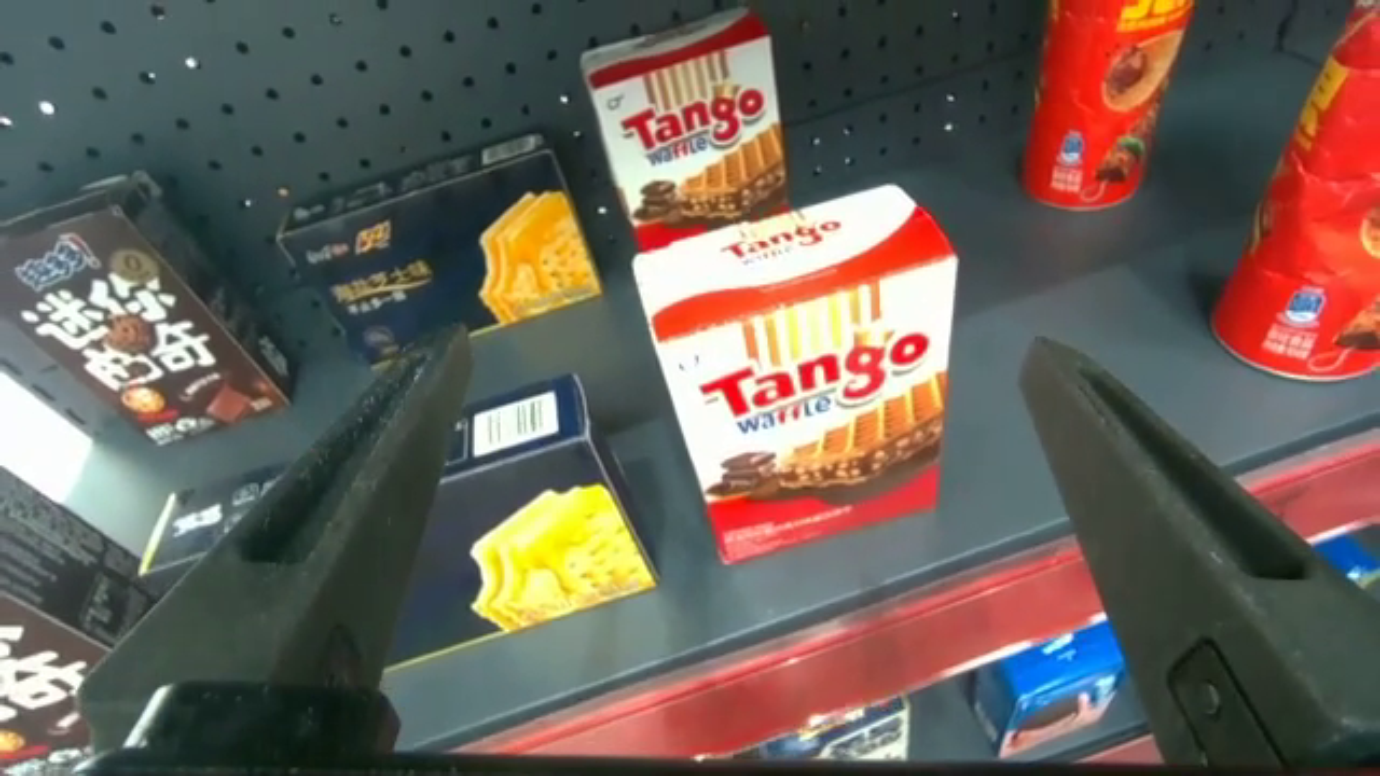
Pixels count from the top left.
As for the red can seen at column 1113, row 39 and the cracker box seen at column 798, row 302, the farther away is the red can.
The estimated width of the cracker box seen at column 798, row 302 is 97 mm.
